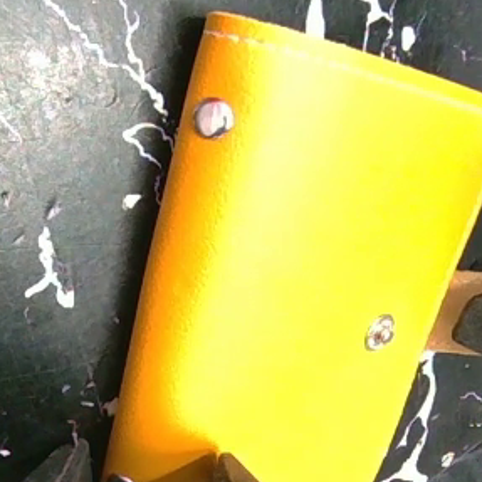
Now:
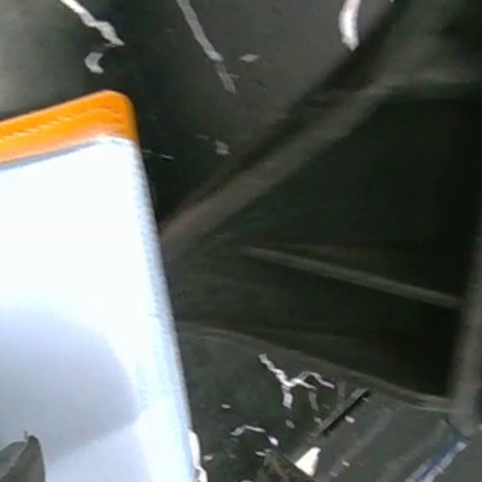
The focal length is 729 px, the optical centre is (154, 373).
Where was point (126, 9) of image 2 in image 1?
out of view
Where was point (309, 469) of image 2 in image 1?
out of view
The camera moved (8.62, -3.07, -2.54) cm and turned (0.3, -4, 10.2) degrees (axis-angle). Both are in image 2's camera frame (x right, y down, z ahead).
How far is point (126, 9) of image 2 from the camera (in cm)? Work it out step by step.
Same point in image 1: out of view, so can't triangulate
Depth: about 17.7 cm
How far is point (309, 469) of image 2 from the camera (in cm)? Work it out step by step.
Same point in image 1: out of view, so can't triangulate
Depth: about 28.2 cm
